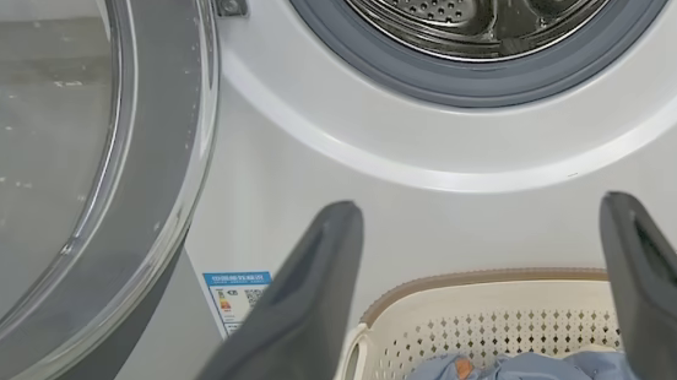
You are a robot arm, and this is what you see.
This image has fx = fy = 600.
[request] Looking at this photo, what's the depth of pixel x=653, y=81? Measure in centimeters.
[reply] Approximately 45.2 cm
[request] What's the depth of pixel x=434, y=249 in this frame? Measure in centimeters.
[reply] Approximately 57.1 cm
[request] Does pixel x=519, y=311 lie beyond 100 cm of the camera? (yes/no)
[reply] No
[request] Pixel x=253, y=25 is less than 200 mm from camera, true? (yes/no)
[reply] No
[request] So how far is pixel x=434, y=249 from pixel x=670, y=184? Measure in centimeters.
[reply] Approximately 22.2 cm
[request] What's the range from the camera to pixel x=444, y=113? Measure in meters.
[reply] Approximately 0.505 m
